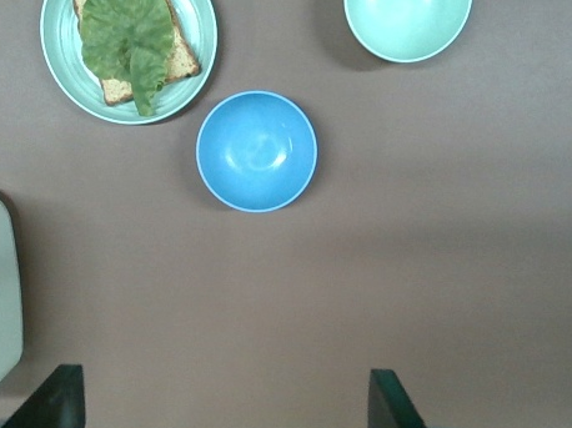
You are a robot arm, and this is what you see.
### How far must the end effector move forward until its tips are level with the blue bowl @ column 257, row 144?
0.426 m

